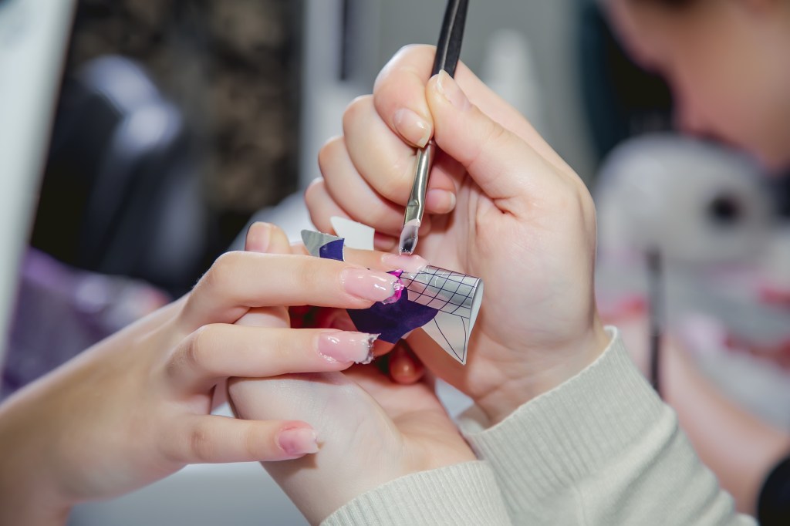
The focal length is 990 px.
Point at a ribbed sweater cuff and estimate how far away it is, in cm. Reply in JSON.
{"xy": [566, 428], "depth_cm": 36.9}
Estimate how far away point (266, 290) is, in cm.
31.9
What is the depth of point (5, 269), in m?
0.399
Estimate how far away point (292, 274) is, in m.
0.317
